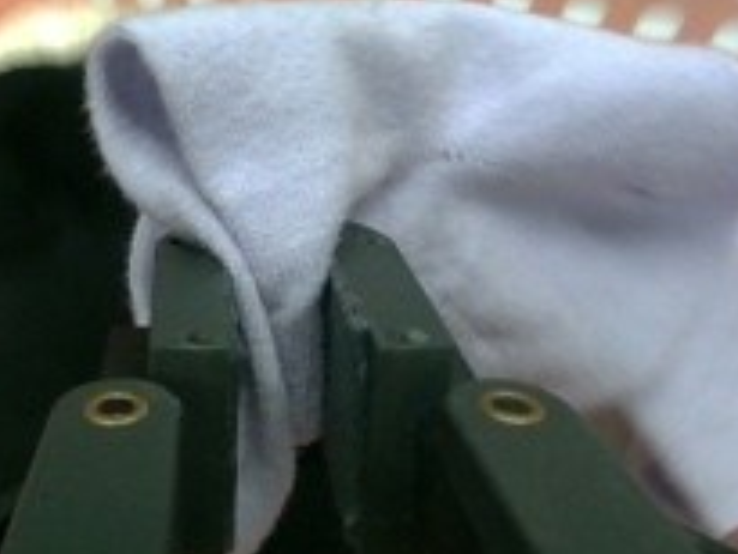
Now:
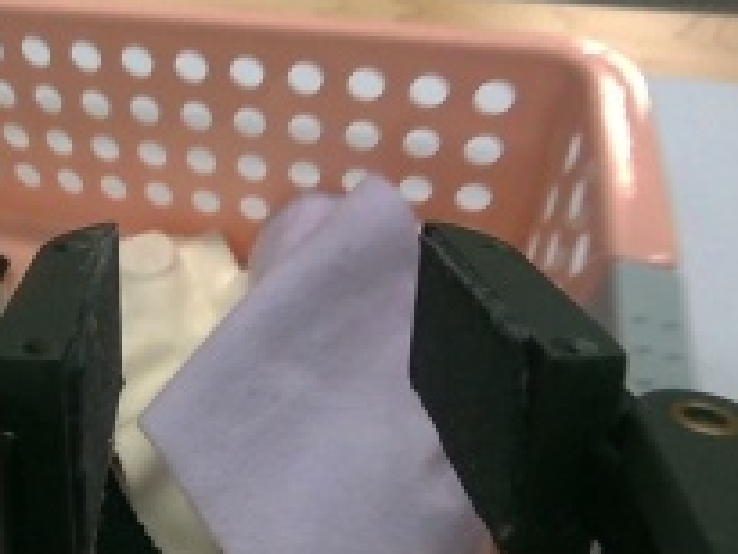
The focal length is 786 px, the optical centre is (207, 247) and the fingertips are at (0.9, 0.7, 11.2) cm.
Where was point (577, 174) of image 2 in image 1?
out of view
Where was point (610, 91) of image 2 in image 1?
out of view
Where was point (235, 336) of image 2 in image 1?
[736, 279]
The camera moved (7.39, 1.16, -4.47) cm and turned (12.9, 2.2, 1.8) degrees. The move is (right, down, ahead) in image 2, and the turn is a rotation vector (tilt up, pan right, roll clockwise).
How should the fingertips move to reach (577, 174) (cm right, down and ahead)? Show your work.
In image 1: out of view, so can't triangulate
Depth: about 15.9 cm
Right of the camera = (x - centre x) * depth / focal length = (577 - 207) * 15.9 / 786 = 7.5 cm
Down from the camera = (y - centre y) * depth / focal length = (174 - 247) * 15.9 / 786 = -1.5 cm
From the fingertips = (right, down, depth) - fingertips = (7.5, -1.5, 15.9) - (0.9, 0.7, 11.2) = (6.6, -2.2, 4.7) cm
Would the fingertips close on that exact spot? no
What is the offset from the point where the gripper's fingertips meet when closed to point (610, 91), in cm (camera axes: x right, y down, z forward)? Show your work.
In image 1: out of view, so can't triangulate
Depth: about 15.8 cm
Right of the camera = (x - centre x) * depth / focal length = (610 - 207) * 15.8 / 786 = 8.1 cm
Down from the camera = (y - centre y) * depth / focal length = (91 - 247) * 15.8 / 786 = -3.1 cm
From the fingertips = (right, down, depth) - fingertips = (8.1, -3.1, 15.8) - (0.9, 0.7, 11.2) = (7.2, -3.8, 4.6) cm
Would the fingertips close on that exact spot? no
